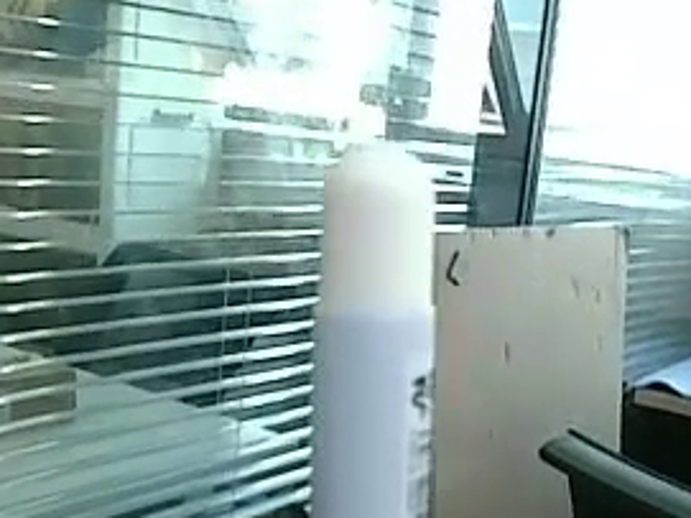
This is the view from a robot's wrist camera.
Q: distance between the spot at (294, 72) and the spot at (215, 42)?
A: 52 millimeters B: 25 millimeters C: 108 millimeters D: 226 millimeters
Answer:
C
Say the depth of the spot at (286, 105).
A: 1108 millimeters B: 726 millimeters
Answer:
A
Tell me the distance between the camera and the spot at (169, 348).
A: 366 millimeters B: 1025 millimeters C: 612 millimeters D: 218 millimeters
Answer:
B
Depth of the spot at (294, 72) from the viewer?
A: 668 millimeters B: 1109 millimeters C: 403 millimeters
Answer:
B
